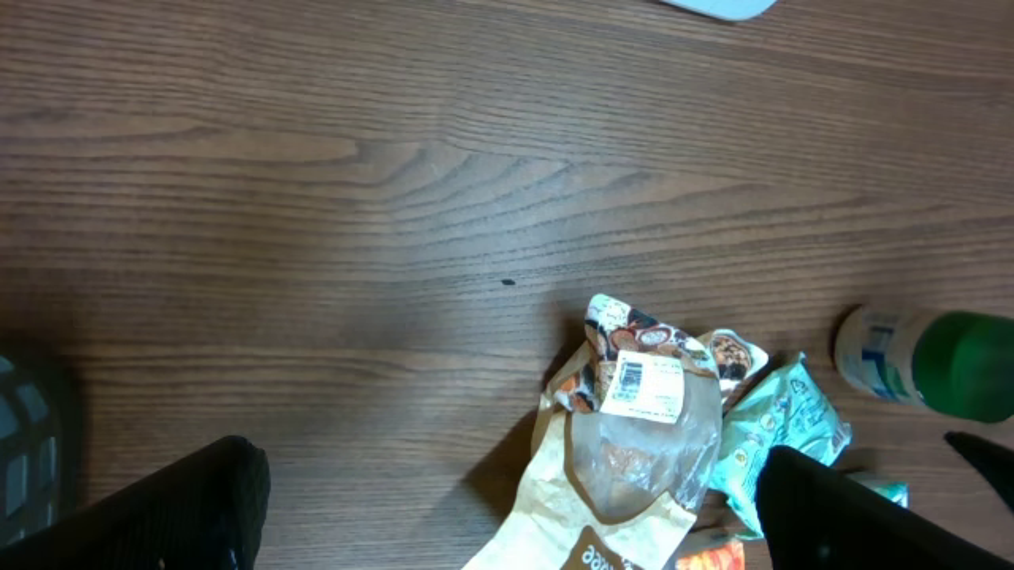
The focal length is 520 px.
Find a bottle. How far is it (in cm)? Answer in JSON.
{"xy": [924, 357], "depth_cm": 31.4}
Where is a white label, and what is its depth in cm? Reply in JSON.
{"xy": [645, 387], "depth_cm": 29.2}
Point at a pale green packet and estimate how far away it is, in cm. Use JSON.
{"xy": [783, 414], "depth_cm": 34.9}
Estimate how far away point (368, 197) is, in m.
0.304
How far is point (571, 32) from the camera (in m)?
0.325
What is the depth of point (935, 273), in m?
0.399
